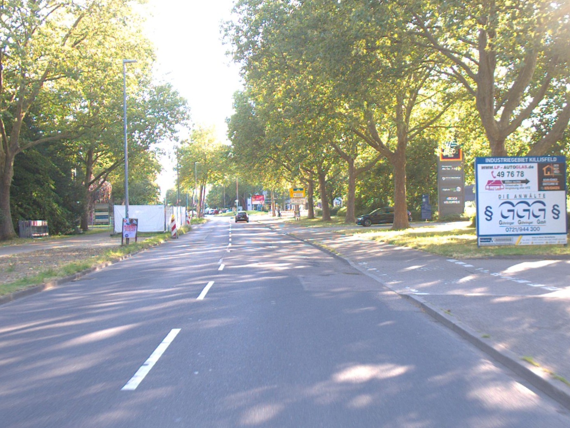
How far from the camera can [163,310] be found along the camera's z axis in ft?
35.0

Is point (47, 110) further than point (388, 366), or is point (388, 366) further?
point (47, 110)

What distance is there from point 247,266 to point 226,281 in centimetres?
449

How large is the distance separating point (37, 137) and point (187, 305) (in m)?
42.9

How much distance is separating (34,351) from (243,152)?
6996 centimetres

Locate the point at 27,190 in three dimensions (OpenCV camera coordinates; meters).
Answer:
(-17.81, -1.55, 46.01)

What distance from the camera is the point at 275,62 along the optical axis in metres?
39.4

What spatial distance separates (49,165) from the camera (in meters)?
44.1

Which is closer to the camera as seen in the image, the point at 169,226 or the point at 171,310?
the point at 171,310

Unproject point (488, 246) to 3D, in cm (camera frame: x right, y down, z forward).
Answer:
(673, 102, 2164)

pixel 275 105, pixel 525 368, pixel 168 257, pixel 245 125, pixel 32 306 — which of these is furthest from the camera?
pixel 245 125

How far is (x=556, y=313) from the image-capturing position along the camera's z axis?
9250mm

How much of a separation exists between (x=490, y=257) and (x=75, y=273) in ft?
37.9

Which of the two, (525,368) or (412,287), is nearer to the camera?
(525,368)

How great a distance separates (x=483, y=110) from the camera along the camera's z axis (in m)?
26.4

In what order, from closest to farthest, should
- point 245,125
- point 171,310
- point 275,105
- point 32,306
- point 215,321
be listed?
1. point 215,321
2. point 171,310
3. point 32,306
4. point 275,105
5. point 245,125

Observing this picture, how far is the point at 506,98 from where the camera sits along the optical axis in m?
26.0

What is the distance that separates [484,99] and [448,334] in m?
19.7

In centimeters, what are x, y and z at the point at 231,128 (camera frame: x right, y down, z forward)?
(-576, -883, 7100)

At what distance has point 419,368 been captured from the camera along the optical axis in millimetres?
6601

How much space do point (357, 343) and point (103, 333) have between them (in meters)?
3.37

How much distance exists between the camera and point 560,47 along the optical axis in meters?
19.4

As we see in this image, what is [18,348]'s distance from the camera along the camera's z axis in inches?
316
